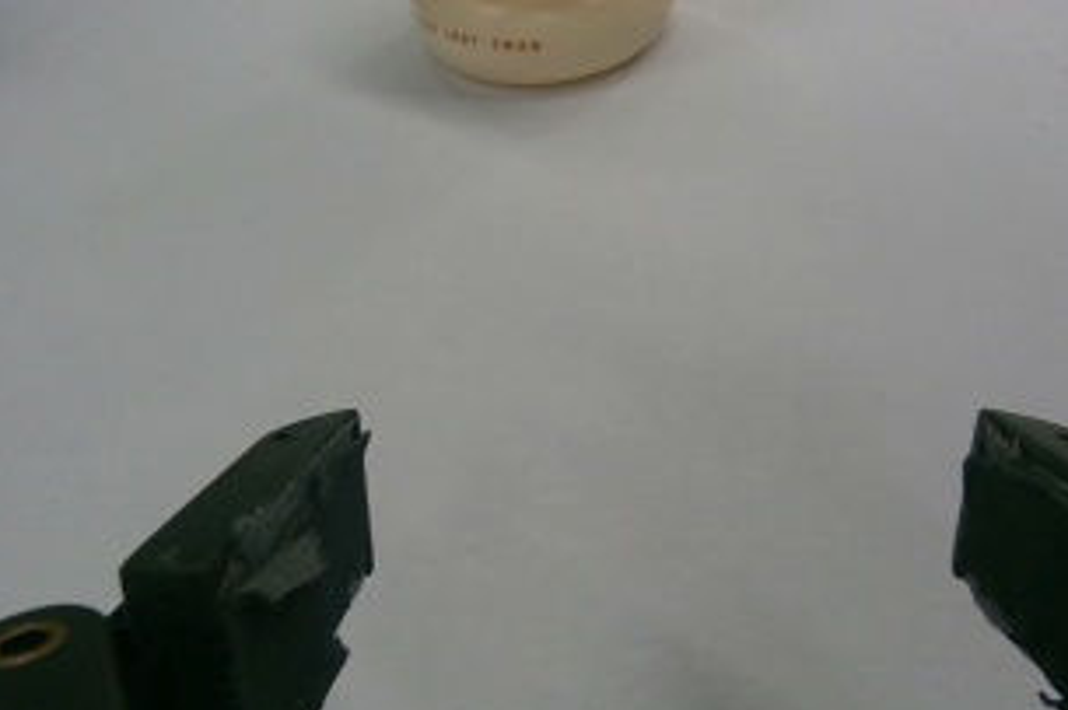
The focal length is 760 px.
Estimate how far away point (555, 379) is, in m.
0.197
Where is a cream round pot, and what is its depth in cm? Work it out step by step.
Position in the image: (512, 43)
Edges: (428, 41), (649, 41)
Span in the image = 649 - 428 = 221 px
Actual span ≈ 8.1 cm
Distance from the camera = focal length · actual span / span in the image = 760 · 8.1 / 221 = 27.9 cm
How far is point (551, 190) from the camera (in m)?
0.245
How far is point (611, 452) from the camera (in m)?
0.182
